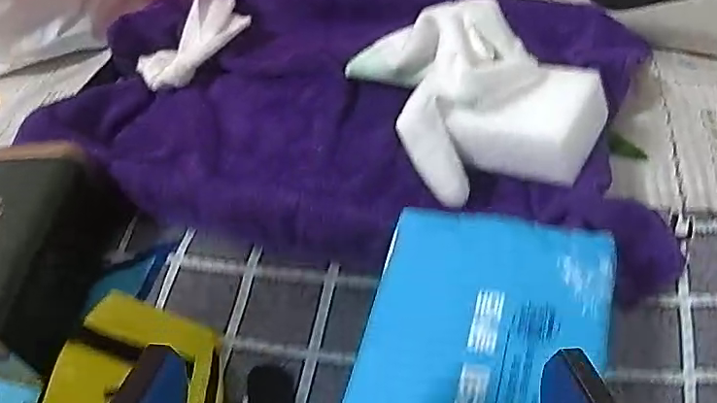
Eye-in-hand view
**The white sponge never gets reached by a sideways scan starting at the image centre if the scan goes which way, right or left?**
left

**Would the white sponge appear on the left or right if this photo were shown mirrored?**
left

